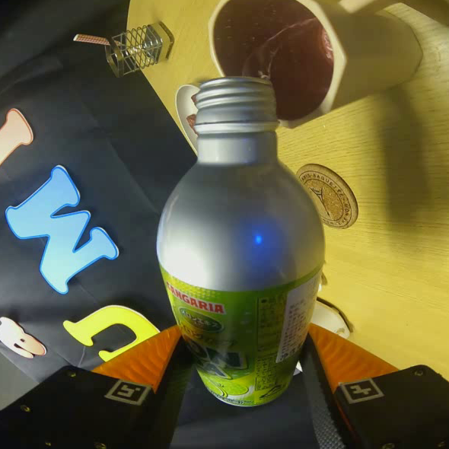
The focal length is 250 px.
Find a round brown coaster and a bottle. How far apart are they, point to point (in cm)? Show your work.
Round brown coaster: at (335, 203), depth ≈ 27.0 cm
Bottle: at (241, 235), depth ≈ 7.1 cm
Gap in the image plane ≈ 10.8 cm
Depth gap = 27.0 - 7.1 = 19.9 cm
Distance = sqrt(gap in the image plane^2 + depth gap^2) = sqrt(10.8^2 + 19.9^2) = 22.6 cm
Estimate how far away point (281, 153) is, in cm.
29.5
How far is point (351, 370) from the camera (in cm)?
8.0
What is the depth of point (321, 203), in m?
0.29
